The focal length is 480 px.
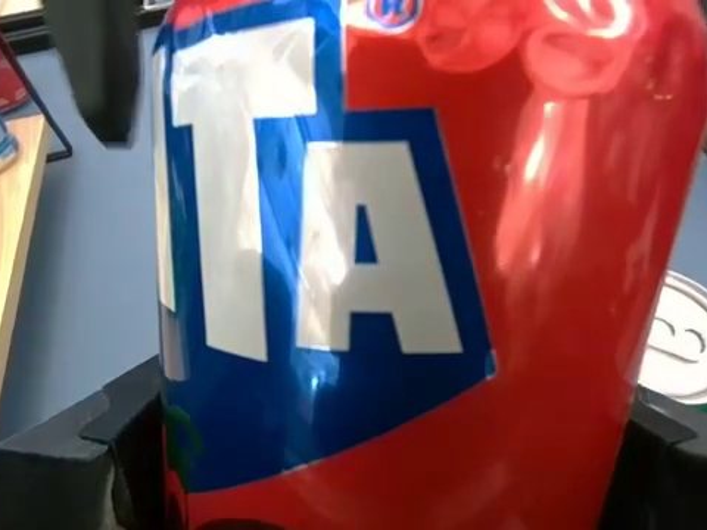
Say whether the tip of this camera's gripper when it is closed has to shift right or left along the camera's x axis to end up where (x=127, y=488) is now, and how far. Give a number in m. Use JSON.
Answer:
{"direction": "left", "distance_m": 0.032}

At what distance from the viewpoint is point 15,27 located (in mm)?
526

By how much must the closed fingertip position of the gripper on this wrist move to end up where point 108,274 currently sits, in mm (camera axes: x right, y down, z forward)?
(-182, -13, 228)

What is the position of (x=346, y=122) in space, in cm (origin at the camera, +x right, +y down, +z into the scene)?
(-0.1, -1.5, 5.2)

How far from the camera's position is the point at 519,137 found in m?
0.052

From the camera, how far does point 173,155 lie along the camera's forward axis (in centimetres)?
6.0

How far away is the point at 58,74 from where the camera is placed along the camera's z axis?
1.631ft

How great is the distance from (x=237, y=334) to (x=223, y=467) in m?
0.018

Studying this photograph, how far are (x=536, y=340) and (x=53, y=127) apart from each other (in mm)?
458

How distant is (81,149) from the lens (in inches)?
16.75

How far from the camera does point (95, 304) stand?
1.056 ft

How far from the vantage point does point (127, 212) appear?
37.8cm

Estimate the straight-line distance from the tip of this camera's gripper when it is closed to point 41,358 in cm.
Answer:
27.9

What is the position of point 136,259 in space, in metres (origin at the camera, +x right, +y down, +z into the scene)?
(-0.164, -0.004, 0.347)

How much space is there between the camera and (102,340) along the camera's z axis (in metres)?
0.303

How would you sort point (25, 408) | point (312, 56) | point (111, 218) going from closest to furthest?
point (312, 56)
point (25, 408)
point (111, 218)

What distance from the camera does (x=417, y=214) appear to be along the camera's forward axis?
2.09 inches

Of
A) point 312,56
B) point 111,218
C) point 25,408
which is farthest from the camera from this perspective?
point 111,218

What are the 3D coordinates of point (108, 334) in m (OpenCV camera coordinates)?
(-0.165, 0.047, 0.307)

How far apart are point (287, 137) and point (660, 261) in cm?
4.6

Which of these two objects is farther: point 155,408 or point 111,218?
point 111,218

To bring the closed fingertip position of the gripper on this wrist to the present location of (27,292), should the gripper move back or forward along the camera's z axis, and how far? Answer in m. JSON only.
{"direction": "forward", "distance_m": 0.217}

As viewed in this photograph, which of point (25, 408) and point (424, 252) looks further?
point (25, 408)

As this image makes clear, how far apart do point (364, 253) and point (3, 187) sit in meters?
0.384

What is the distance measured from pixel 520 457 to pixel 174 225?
0.169 feet

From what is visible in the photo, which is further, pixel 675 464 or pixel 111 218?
pixel 111 218

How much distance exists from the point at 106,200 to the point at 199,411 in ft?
1.255
